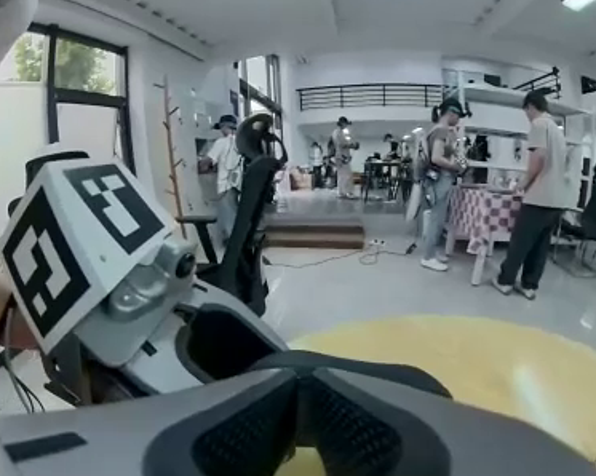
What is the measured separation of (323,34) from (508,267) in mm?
3437

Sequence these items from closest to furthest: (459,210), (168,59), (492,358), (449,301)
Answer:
(492,358) → (449,301) → (459,210) → (168,59)

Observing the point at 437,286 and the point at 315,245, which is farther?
the point at 315,245

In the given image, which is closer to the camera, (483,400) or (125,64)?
(483,400)

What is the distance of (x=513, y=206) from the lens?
1.487 m

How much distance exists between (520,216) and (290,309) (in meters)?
1.848

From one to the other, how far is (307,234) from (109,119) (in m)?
2.758

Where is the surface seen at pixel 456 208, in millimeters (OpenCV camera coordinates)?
(1502, -296, 2044)

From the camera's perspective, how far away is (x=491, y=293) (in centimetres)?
148.0

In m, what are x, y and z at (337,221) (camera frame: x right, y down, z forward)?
(0.501, -0.214, 3.000)

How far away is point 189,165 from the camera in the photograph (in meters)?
2.591

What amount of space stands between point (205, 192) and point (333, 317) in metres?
2.228

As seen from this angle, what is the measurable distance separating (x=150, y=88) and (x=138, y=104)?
26.3 centimetres

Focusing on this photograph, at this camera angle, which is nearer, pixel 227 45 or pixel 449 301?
pixel 449 301

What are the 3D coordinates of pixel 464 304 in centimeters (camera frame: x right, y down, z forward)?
(114.6, 44.8, 142.3)

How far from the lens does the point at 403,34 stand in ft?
9.262

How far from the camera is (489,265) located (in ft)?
5.996

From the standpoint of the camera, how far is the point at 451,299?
150.6 centimetres

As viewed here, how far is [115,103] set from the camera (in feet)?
7.212

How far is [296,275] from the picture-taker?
2.134m

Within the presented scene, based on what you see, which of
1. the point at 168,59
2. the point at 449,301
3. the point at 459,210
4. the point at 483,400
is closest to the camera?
the point at 483,400

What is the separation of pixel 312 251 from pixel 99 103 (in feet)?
9.480

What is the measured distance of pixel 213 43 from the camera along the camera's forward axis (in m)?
2.923
